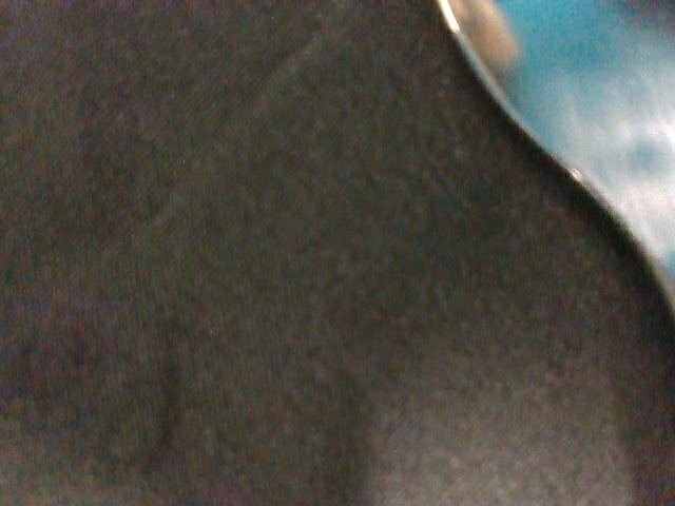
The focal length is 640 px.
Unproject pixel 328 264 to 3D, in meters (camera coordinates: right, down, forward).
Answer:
(-0.001, 0.001, 0.064)

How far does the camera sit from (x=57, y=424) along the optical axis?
6.4 cm

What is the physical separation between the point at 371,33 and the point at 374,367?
33 mm

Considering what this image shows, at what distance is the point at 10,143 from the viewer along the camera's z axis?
6.5 cm

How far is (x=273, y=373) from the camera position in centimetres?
6.4

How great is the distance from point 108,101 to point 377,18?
1.10 inches

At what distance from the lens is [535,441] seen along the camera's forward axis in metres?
0.063

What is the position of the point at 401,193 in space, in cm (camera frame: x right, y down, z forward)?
(0.6, -0.6, 6.3)

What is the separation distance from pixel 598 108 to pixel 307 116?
0.028 metres

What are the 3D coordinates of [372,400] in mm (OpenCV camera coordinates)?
(3, 14, 64)

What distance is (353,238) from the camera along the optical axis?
6.3 centimetres

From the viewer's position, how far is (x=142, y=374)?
6.4cm

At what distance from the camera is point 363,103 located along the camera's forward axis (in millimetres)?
63

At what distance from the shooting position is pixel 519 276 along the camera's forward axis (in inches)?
2.48

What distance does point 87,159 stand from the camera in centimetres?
6.4

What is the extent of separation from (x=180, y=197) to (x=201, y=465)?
0.027 metres

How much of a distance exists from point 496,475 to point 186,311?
0.034m

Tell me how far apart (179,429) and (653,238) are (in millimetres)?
50
